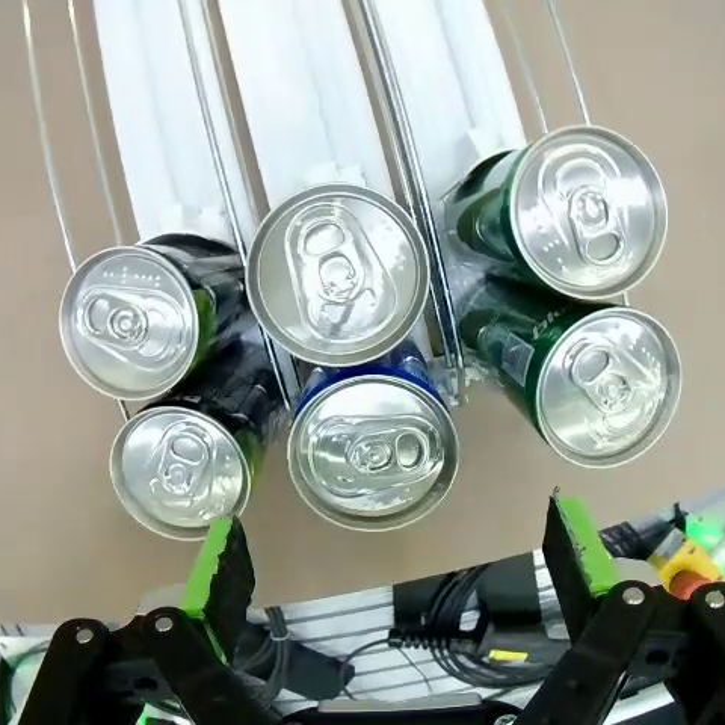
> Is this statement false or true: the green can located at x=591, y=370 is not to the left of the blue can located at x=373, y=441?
True
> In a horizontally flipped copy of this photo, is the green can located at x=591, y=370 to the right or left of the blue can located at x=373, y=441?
Left
